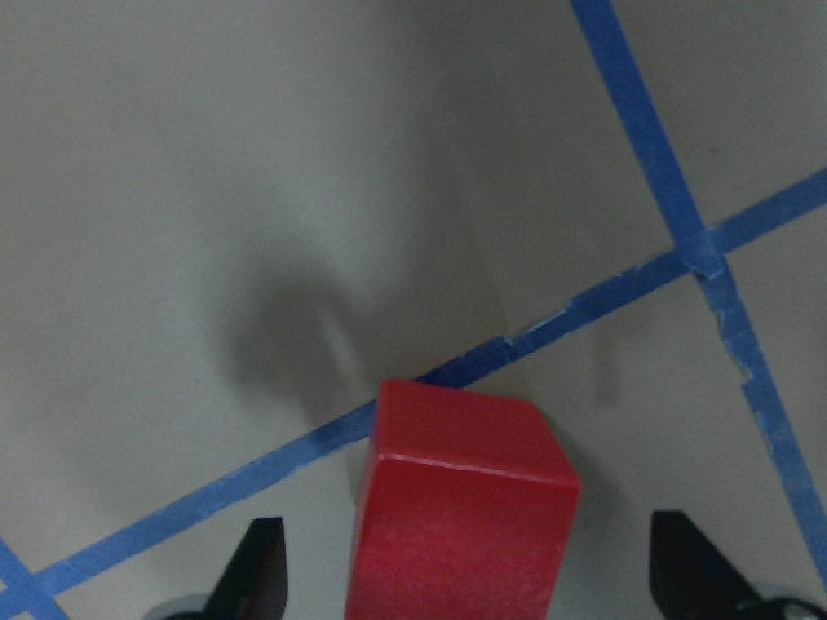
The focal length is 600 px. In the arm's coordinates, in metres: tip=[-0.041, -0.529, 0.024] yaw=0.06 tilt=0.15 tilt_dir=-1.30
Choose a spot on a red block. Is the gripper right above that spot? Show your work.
Red block: at (472, 487)
Where the gripper would land: (463, 526)
Error right in the image ≈ -0.001 m
Error up in the image ≈ 0.025 m
Image right, in the arm's axes = (cos(yaw), sin(yaw)) = (cos(0.06), sin(0.06)) = (0.998, 0.060)
Image up, in the arm's axes = (-sin(yaw), cos(yaw)) = (-0.060, 0.998)
Move = error right · image right + error up · image up = -0.001 · (0.998, 0.060) + 0.025 · (-0.060, 0.998) = (-0.002, 0.025) m
Target = tip + move = (-0.041, -0.529) + (-0.002, 0.025) = (-0.043, -0.504) m
Distance to move = √((-0.002)² + 0.025²) = 0.025 m
Lined up (within 0.02 m)? 0.025 ≥ 0.02, so no
